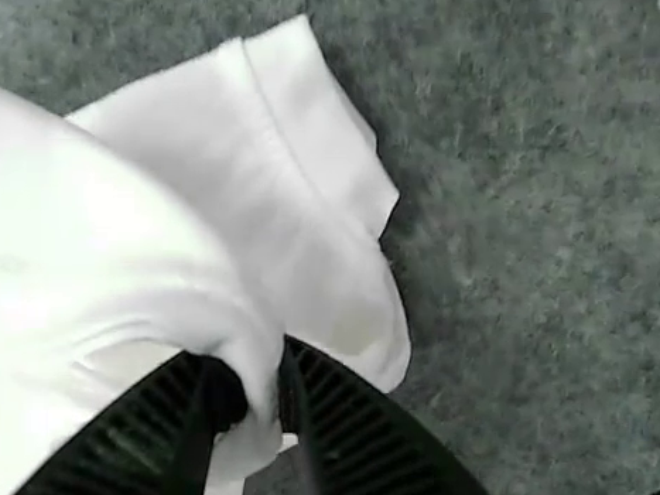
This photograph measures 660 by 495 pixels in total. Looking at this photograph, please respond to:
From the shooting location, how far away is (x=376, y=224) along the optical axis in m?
0.190

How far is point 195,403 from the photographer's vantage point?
0.104 m

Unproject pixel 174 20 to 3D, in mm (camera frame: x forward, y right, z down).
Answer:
(181, -44, -65)

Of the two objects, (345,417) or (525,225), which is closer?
(345,417)

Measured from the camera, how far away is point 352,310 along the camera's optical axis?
18.8cm

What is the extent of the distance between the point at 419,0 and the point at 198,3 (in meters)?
0.064

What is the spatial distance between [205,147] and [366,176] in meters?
0.048

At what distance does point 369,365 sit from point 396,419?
0.089 metres

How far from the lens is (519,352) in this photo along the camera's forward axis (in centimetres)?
21.0

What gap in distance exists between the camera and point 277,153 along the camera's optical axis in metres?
0.185

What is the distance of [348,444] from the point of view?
9.6 centimetres

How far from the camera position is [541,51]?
0.195 metres

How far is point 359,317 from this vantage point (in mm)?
188

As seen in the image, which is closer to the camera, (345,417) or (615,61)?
(345,417)

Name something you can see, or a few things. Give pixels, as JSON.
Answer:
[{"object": "white shirt", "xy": [130, 238]}]

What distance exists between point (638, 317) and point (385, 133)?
0.331 feet

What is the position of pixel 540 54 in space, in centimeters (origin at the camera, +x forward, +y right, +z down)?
(19.5, 6.2, -5.7)

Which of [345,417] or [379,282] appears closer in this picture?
[345,417]
